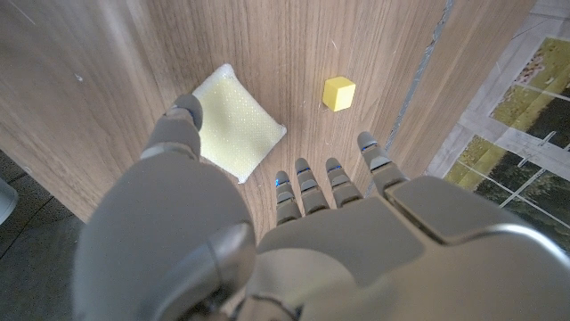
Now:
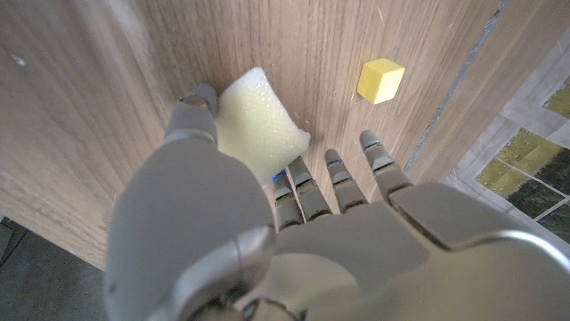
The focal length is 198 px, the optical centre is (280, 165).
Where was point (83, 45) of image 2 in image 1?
[121, 67]
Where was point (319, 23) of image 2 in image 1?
[287, 52]
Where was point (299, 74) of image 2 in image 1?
[274, 88]
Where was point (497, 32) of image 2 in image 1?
[437, 56]
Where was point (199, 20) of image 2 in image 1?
[200, 51]
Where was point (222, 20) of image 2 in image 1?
[215, 50]
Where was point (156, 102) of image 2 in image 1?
[166, 106]
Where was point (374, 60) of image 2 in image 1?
[333, 78]
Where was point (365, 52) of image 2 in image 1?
[326, 72]
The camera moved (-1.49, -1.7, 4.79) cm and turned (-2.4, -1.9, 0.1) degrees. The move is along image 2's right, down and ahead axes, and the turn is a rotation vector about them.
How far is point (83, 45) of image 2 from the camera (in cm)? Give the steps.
Same point in image 1: (121, 67)
Lens distortion: small, but non-square pixels can throw off triangulation
Depth ≈ 9.5 cm
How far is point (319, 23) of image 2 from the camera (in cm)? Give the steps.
Same point in image 1: (287, 52)
Lens distortion: small, but non-square pixels can throw off triangulation
Depth ≈ 14.0 cm
